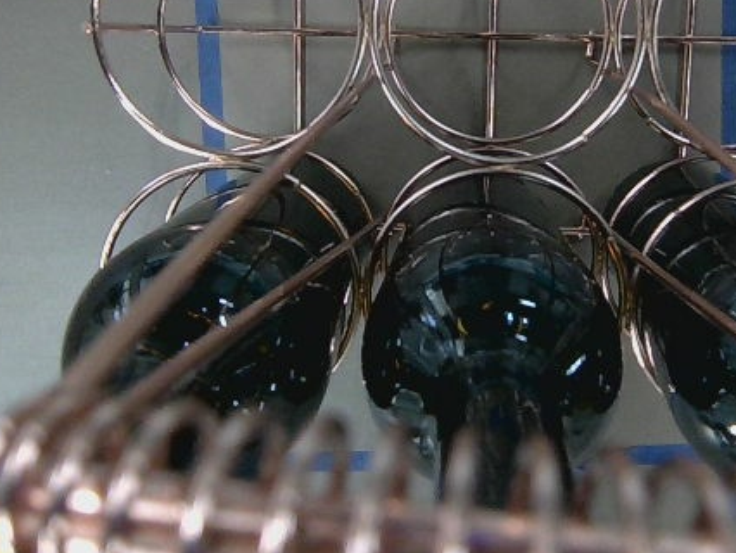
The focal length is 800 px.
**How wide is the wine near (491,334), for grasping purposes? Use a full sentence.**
The wine near (491,334) measures 6.9 centimetres across.

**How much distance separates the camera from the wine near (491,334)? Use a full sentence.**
The image puts the wine near (491,334) at a depth of 18.8 centimetres.

